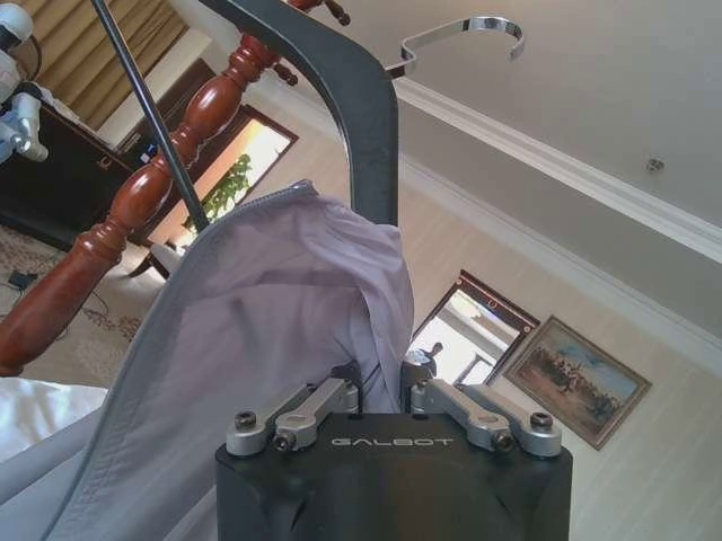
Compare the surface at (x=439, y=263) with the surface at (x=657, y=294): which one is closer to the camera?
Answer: surface at (x=657, y=294)
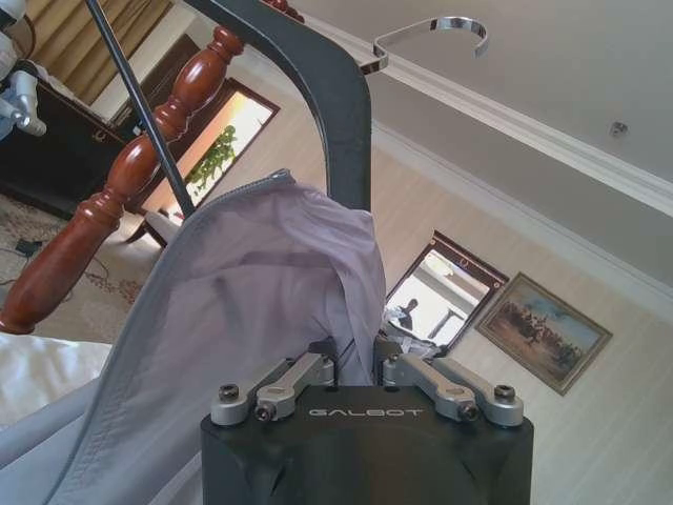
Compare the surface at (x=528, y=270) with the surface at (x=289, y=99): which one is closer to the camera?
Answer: surface at (x=528, y=270)
